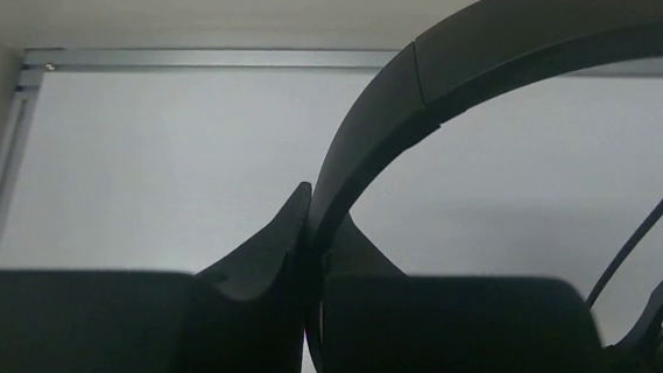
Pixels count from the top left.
[request] Sideways adjustment for the thin headband at pixel (488,30)? In mm, please.
[reply] right 30mm
